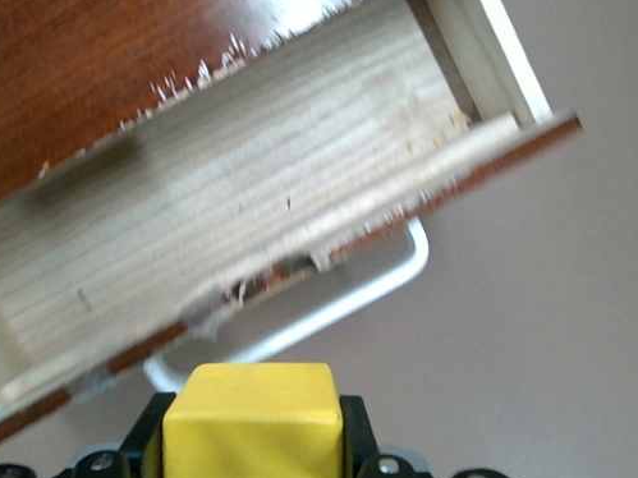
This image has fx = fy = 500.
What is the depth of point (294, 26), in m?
0.198
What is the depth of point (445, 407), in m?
0.427
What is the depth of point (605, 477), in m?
0.440
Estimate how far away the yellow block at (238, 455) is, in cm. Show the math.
Actual span ~ 4.8 cm
Opposite edges: (164, 455), (342, 455)
Span in the image = 342 - 164 = 178 px
Depth = focal length * actual span / span in the image = 500 * 4.8 / 178 = 13.5 cm
